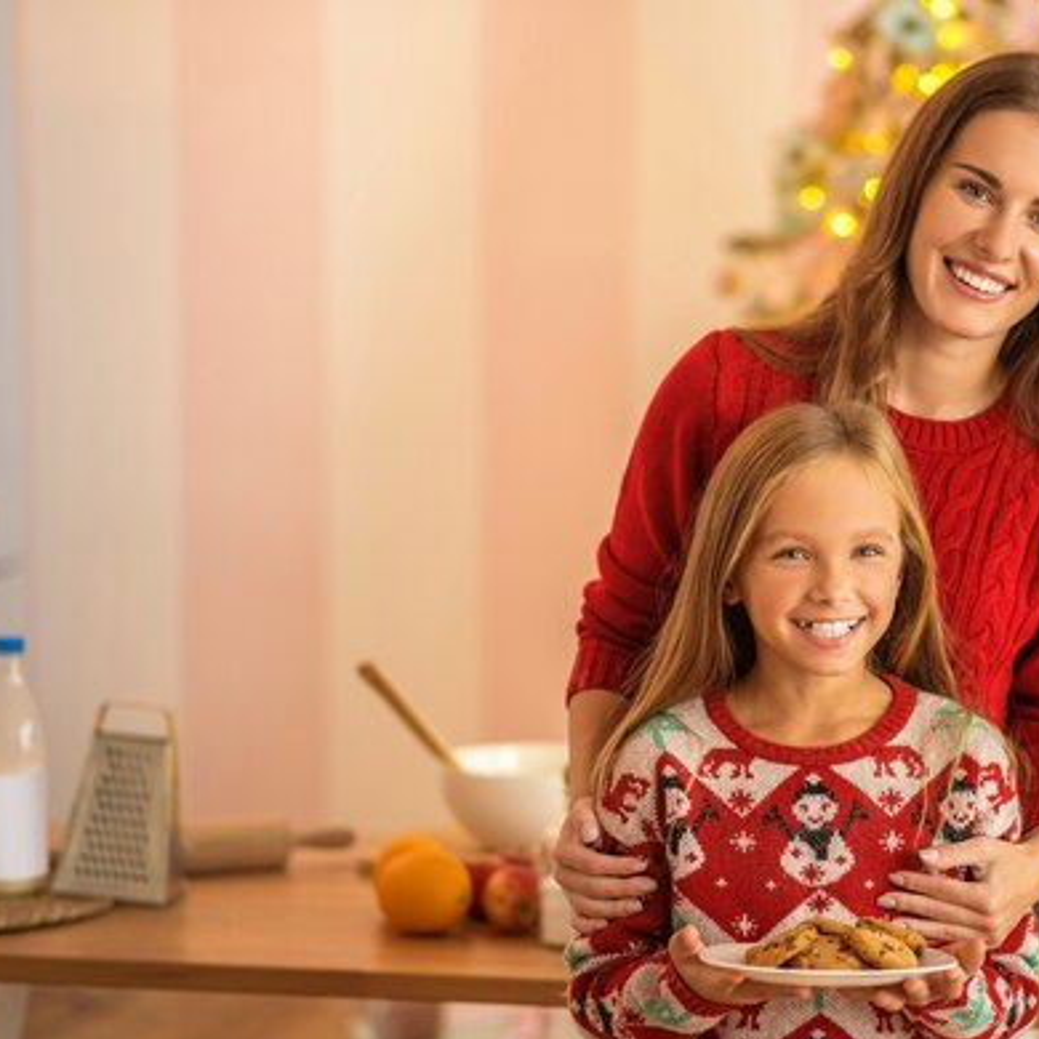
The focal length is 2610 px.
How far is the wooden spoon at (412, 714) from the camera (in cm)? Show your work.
Opposite edges: (359, 662), (456, 769)
Real size across the view ≈ 15.7 cm
Size in the image = √((456 - 359)² + (769 - 662)²) = 144 px
Distance = focal length × real size / size in the image = 2610 × 15.7 / 144 = 284.6 cm
